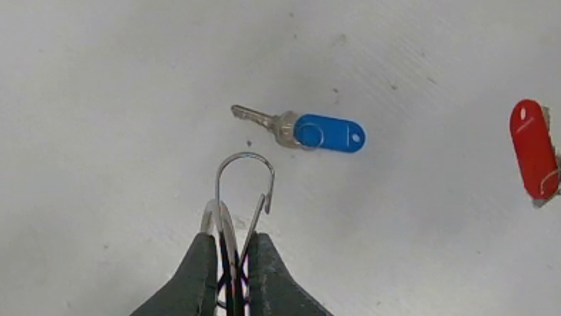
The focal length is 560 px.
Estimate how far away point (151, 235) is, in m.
0.337
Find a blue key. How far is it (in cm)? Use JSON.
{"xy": [329, 133], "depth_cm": 36.6}
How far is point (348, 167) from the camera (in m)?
0.368
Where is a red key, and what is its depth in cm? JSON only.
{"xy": [531, 150], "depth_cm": 24.3}
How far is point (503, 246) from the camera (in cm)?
37.1
